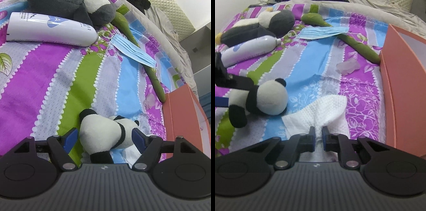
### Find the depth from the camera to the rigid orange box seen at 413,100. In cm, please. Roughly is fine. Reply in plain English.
The rigid orange box seen at 413,100 is at a depth of 12 cm.

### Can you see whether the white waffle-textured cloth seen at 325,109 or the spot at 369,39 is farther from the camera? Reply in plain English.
From the camera's viewpoint, the farther of the white waffle-textured cloth seen at 325,109 and the spot at 369,39 is the spot at 369,39.

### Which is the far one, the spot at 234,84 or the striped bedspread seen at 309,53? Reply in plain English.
Of the spot at 234,84 and the striped bedspread seen at 309,53, the one farther from the camera is the striped bedspread seen at 309,53.

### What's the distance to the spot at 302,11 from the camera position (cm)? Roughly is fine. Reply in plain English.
The image puts the spot at 302,11 at a depth of 50 cm.

